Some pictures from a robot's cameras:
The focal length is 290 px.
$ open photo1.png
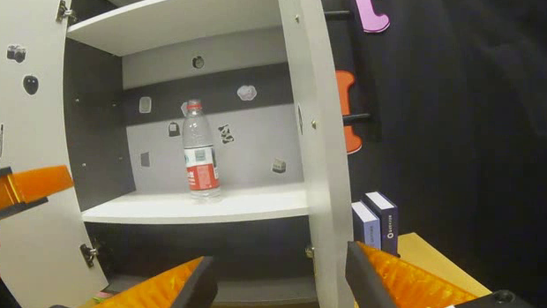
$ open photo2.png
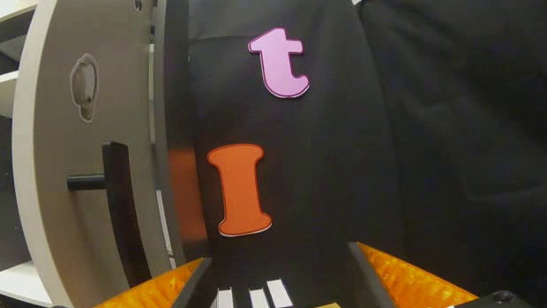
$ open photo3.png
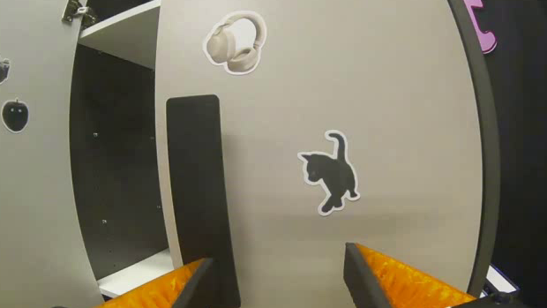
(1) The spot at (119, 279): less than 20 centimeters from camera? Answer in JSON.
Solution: {"estimate": false}
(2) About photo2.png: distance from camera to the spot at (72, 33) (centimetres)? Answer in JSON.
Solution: {"estimate_cm": 13.0}
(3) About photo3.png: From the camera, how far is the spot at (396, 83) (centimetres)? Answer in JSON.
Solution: {"estimate_cm": 19.4}
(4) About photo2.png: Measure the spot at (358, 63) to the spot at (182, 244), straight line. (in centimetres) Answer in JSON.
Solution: {"estimate_cm": 85.2}
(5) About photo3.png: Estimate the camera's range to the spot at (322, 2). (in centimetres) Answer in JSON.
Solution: {"estimate_cm": 19.8}
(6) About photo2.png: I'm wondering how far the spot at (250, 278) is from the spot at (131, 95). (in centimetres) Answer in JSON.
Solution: {"estimate_cm": 76.6}
